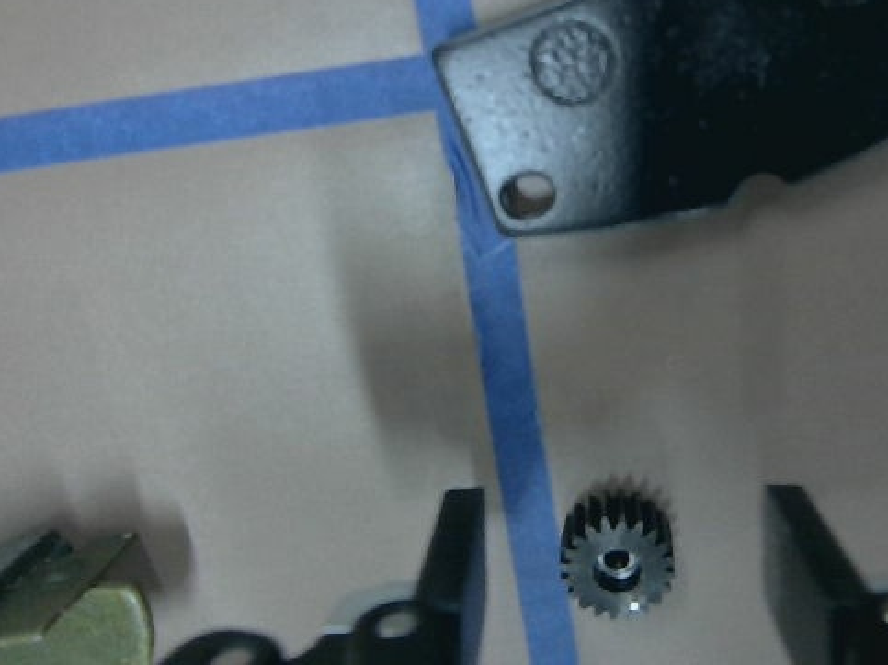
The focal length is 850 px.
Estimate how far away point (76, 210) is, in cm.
16.0
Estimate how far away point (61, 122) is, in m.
0.157
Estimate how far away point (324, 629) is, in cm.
17.7
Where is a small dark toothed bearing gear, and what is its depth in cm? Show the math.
Pixel: (614, 541)
Opposite edges: (617, 491), (617, 614)
Span in the image = 614 − 491 = 123 px
Actual span ≈ 2.3 cm
Distance from the camera = focal length × actual span ÷ span in the image = 850 × 2.3 ÷ 123 = 15.9 cm
